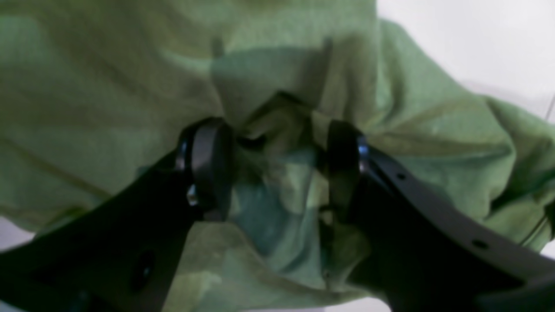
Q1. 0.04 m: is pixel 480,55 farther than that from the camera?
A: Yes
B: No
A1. A: Yes

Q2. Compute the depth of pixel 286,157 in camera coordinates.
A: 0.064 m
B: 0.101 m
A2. B: 0.101 m

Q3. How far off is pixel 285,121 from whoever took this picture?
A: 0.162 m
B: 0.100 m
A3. B: 0.100 m

